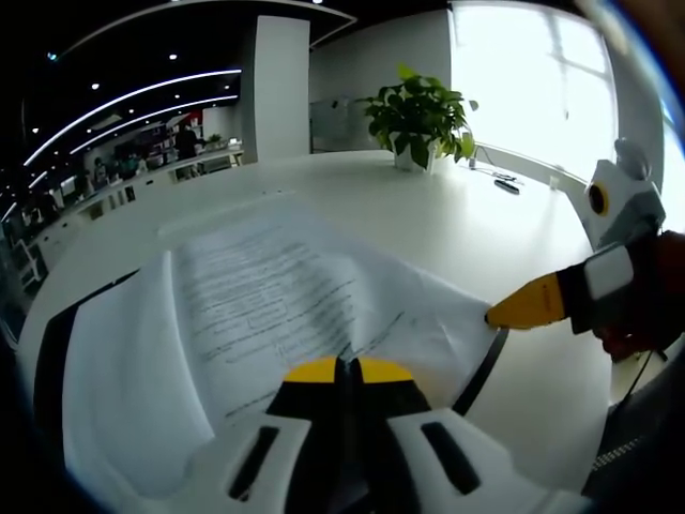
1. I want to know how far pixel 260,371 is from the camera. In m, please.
about 0.111 m
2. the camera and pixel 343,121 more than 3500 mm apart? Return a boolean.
false
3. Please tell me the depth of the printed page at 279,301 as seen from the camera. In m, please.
about 0.162 m
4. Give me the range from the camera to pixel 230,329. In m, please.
about 0.135 m
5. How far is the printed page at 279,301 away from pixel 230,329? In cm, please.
about 4.3 cm
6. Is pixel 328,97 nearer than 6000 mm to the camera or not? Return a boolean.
true
